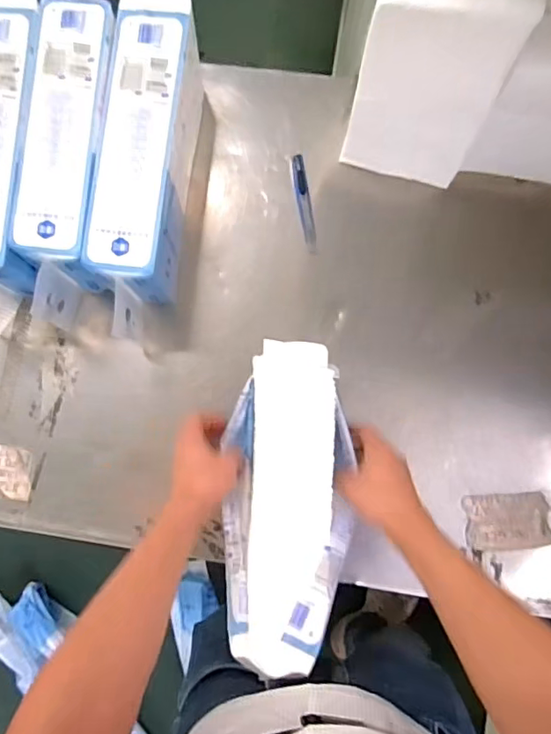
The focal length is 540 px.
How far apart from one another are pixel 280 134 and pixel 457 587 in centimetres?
61.6

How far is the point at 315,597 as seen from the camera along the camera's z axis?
56.6 centimetres

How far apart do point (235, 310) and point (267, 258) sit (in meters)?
0.09

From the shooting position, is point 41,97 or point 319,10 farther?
point 319,10

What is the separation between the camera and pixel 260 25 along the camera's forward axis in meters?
1.63

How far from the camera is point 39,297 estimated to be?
620 mm

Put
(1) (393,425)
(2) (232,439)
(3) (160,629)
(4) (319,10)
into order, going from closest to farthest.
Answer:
(3) (160,629), (2) (232,439), (1) (393,425), (4) (319,10)

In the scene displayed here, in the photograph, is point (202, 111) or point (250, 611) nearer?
point (250, 611)

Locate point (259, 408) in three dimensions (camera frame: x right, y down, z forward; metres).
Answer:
(-0.020, 0.046, 0.603)

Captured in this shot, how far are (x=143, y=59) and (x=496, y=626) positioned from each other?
67.1 cm

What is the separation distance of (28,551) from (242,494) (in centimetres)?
95.4

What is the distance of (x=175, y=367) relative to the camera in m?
0.76

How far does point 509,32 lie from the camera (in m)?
0.58

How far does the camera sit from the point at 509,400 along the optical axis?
2.549 ft

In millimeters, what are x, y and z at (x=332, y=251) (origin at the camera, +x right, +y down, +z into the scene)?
(79, -166, 783)

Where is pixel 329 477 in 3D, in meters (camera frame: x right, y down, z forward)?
(0.056, 0.120, 0.590)

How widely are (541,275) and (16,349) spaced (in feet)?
2.45

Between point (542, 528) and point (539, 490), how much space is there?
50 millimetres

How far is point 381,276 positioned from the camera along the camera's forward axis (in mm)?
785

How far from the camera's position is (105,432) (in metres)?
0.73

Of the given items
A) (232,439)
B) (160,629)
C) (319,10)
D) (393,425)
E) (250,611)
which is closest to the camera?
(160,629)

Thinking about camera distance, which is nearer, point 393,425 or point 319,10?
point 393,425

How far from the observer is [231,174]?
76.6 cm
